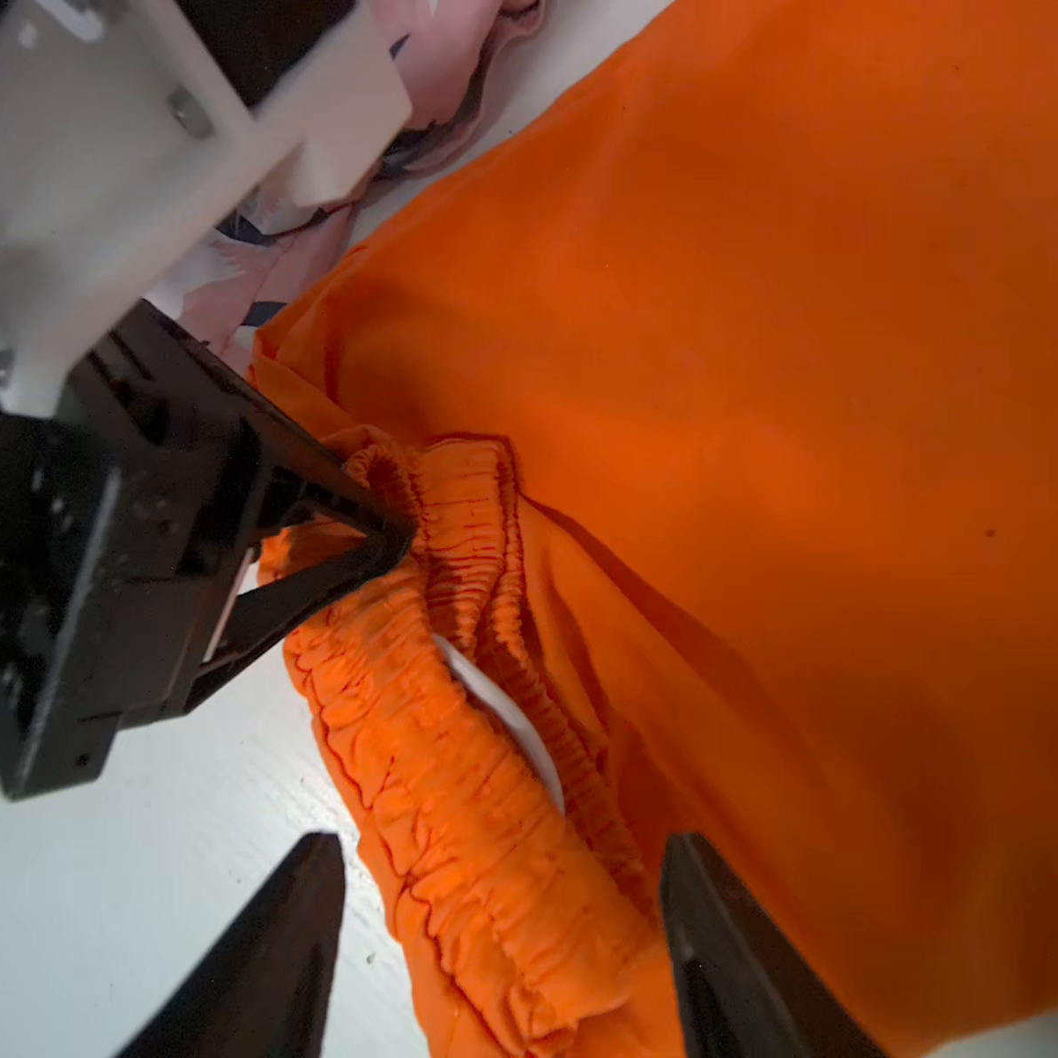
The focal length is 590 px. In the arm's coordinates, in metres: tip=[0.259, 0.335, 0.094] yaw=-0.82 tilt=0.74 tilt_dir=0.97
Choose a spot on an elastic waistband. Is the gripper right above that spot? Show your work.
Elastic waistband: at (473, 732)
Going straight down, the gripper lands at: (539, 807)
Error right in the picture ≈ -0.017 m
Error up in the picture ≈ 0.016 m
Picture right, in the arm's axes = (cos(yaw), sin(yaw)) = (cos(-0.82), sin(-0.82)) = (0.682, -0.731)
Picture up, in the arm's axes = (-sin(yaw), cos(yaw)) = (0.731, 0.682)
Move = error right × picture right + error up × picture up = -0.017 × (0.682, -0.731) + 0.016 × (0.731, 0.682) = (0.000, 0.023) m
New position = tip + move = (0.259, 0.335) + (0.000, 0.023) = (0.259, 0.358) m
Length of the move = √(0.000² + 0.023²) = 0.023 m
Lined up (within 0.02 m)? 0.023 ≥ 0.02, so no
